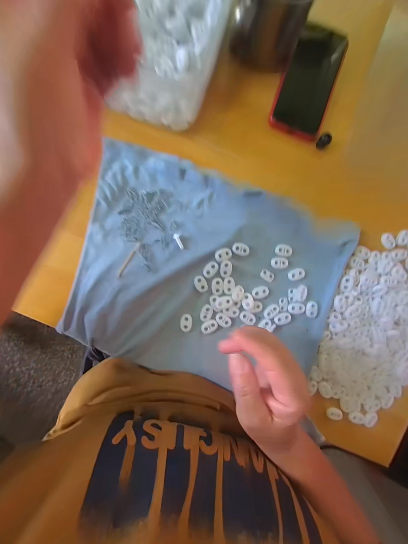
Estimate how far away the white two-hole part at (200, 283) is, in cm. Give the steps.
Edge pixels: (200, 275), (200, 292)
Actual span: about 2.2 cm
Apparent span = 292 - 275 = 17 px
Focal length: about 210 px
Distance from the camera = focal length * actual span / apparent span = 210 * 2.2 / 17 = 27.2 cm
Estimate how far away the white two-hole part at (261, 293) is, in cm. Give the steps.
Edge pixels: (251, 292), (269, 292)
Actual span: about 2.3 cm
Apparent span = 269 - 251 = 18 px
Distance from the camera = focal length * actual span / apparent span = 210 * 2.3 / 18 = 26.8 cm
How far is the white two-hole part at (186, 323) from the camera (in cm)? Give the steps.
Edge pixels: (186, 313), (186, 332)
Actual span: about 2.4 cm
Apparent span = 332 - 313 = 19 px
Distance from the camera = focal length * actual span / apparent span = 210 * 2.4 / 19 = 26.5 cm
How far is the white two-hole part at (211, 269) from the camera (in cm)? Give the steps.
Edge pixels: (216, 262), (204, 277)
Actual span: about 2.4 cm
Apparent span = sqrt((216 - 204)^2 + (277 - 262)^2) = 19 px
Distance from the camera = focal length * actual span / apparent span = 210 * 2.4 / 19 = 26.5 cm
